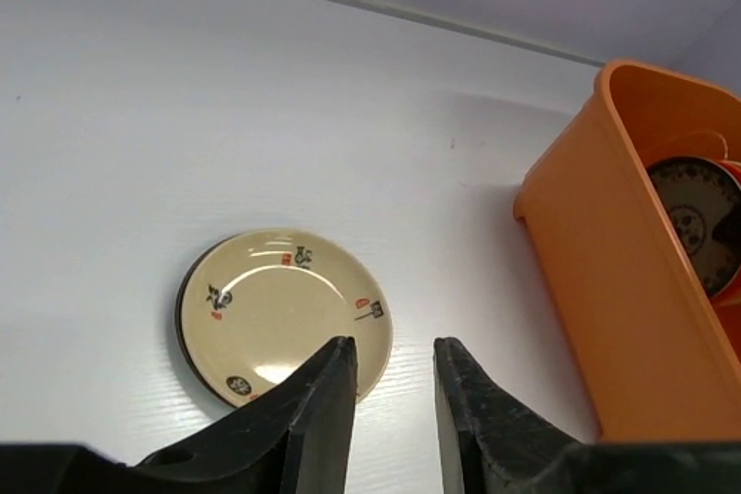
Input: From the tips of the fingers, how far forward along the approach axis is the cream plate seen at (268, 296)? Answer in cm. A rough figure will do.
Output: The cream plate seen at (268, 296): 17 cm.
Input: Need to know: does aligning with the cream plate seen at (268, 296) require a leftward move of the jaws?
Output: Yes
